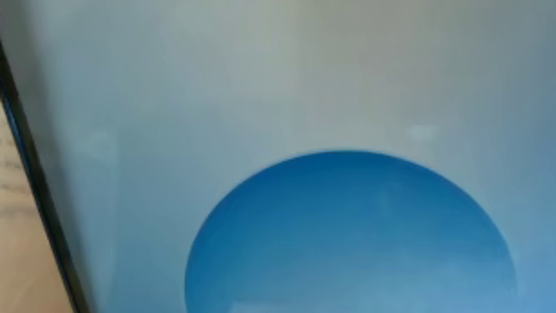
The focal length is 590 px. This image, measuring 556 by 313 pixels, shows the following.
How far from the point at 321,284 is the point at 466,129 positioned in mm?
28

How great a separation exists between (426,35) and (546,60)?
1.4 cm

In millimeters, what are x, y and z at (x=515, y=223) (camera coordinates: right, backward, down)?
(30, -72, 8)

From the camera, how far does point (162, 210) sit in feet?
0.256

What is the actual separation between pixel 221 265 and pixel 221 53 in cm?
2.7

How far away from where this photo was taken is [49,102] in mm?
76

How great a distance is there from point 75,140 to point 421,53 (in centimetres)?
4.4

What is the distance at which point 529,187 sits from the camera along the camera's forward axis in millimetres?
70

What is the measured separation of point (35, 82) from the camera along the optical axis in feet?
0.249

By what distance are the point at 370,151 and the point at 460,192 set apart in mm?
13

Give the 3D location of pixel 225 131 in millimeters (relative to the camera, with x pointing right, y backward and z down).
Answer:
(-6, -74, -3)

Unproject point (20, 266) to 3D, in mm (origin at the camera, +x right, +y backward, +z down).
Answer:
(-98, -238, 43)

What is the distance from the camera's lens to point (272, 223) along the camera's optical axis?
0.076 meters

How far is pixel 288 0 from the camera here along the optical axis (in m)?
0.069

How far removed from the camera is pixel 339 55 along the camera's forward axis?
7.0cm

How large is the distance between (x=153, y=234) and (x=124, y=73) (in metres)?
0.021

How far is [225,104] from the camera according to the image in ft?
0.241

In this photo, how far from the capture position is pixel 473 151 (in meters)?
0.070
